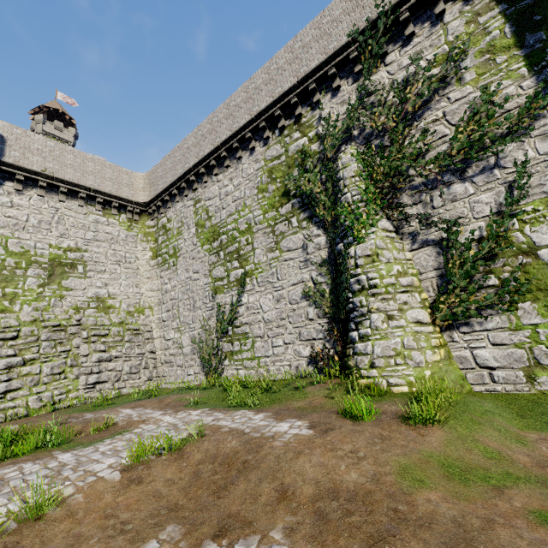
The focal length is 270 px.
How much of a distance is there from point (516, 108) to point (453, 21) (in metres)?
4.12

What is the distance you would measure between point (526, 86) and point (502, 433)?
9.53 meters

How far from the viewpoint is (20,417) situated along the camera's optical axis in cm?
1183

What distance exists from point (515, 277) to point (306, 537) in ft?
27.0

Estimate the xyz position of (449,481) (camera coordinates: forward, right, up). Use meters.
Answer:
(4.25, 2.73, -3.22)

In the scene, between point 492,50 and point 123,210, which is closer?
point 492,50

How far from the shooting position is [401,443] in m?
5.10

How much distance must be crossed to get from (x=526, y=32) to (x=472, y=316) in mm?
8662

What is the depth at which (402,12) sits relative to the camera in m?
10.2

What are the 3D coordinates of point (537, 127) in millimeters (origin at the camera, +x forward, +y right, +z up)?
(7832, 7526, 4197)

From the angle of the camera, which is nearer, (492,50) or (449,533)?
(449,533)

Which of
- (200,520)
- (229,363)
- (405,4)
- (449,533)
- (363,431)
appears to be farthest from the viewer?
(229,363)

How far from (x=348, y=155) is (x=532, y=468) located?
10.4 metres

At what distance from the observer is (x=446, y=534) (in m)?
3.26

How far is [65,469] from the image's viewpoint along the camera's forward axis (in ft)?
19.3

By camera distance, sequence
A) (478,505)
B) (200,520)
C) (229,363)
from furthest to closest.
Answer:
(229,363)
(200,520)
(478,505)

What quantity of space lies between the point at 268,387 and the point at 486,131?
36.3 feet

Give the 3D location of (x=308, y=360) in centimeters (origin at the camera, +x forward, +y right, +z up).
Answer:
(1152, 146, -362)

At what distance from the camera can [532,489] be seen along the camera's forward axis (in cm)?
410

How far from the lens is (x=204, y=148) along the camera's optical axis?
661 inches

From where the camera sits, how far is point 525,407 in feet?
22.5

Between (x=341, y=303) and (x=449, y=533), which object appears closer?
(x=449, y=533)

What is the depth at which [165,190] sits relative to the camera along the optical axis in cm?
1919
